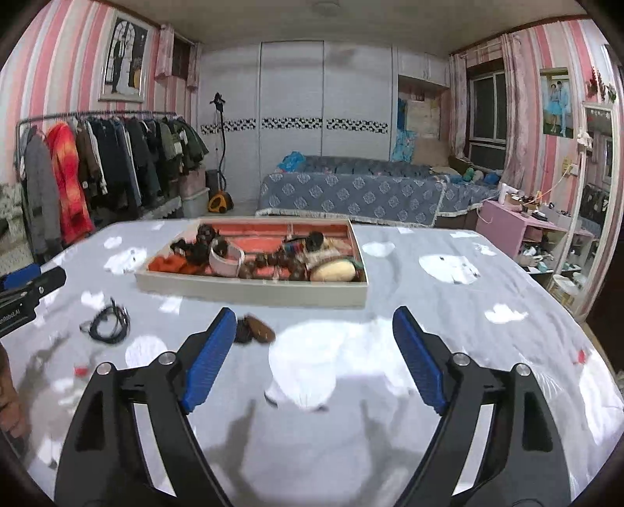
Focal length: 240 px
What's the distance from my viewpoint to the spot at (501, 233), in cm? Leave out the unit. 130.3
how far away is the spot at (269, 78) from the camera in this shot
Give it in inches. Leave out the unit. 111.5
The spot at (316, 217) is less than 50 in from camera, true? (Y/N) N
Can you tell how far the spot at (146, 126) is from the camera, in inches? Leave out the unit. 57.5
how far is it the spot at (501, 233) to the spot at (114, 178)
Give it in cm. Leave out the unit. 273.8
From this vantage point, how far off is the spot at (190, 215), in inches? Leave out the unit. 106.5
